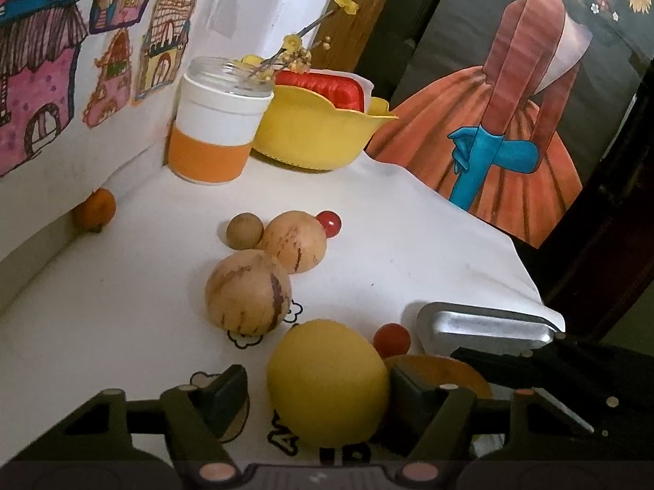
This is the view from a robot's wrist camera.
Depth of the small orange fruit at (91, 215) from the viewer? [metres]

0.183 metres.

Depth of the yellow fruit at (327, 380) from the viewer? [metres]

0.137 metres.

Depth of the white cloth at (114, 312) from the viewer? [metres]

0.166 metres.

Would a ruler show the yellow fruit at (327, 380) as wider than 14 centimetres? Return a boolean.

False

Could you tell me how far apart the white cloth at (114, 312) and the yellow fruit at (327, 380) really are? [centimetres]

12.1 centimetres.

